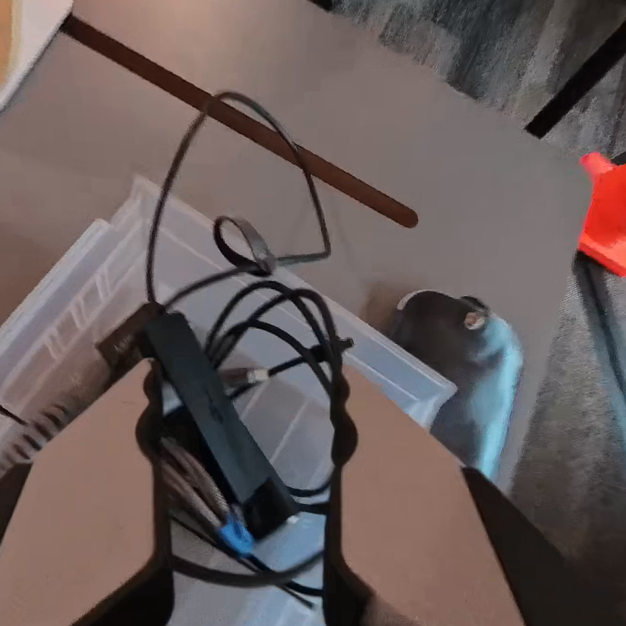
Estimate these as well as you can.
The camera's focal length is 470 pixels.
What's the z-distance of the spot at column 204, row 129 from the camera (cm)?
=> The range from the camera to the spot at column 204, row 129 is 42.7 cm.
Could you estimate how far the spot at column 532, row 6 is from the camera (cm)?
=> The spot at column 532, row 6 sits 208.8 cm from the camera.
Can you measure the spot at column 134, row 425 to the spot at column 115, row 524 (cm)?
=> The straight-line distance between the spot at column 134, row 425 and the spot at column 115, row 524 is 2.9 cm.
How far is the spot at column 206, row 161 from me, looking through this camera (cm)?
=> The depth of the spot at column 206, row 161 is 41.4 cm.
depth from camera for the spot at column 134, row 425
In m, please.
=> Measured from the camera, the spot at column 134, row 425 is 0.096 m away.
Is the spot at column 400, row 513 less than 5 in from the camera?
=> Yes
